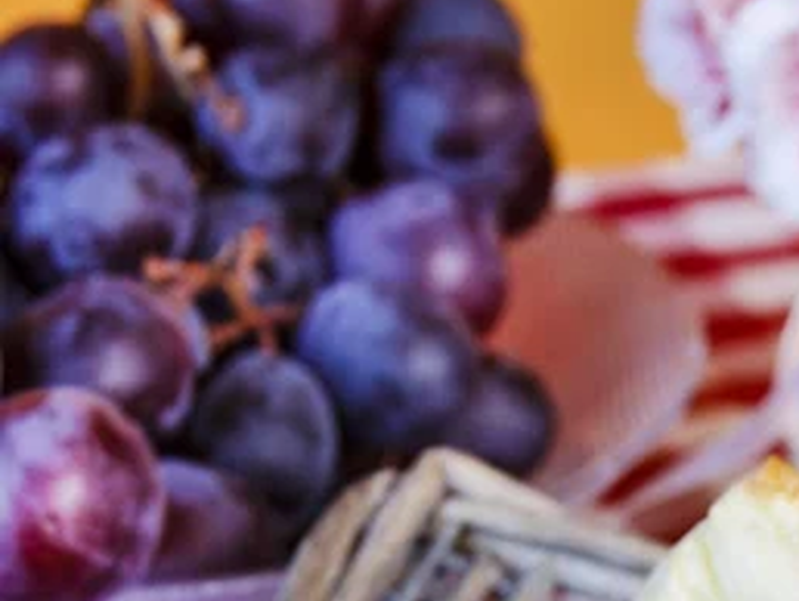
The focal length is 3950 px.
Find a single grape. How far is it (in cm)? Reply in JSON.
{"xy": [422, 249], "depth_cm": 58.5}
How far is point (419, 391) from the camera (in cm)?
57.2
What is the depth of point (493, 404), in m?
0.593
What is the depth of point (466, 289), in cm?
59.5
